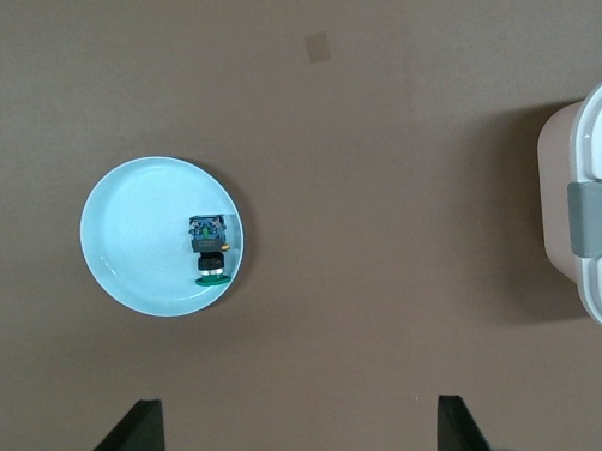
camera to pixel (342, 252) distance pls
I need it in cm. 53.8
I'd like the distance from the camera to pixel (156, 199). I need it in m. 0.544
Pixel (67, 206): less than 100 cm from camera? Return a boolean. true
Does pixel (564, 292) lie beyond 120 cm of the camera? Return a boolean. false
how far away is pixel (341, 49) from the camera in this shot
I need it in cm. 50.1
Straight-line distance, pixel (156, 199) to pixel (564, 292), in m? 0.488
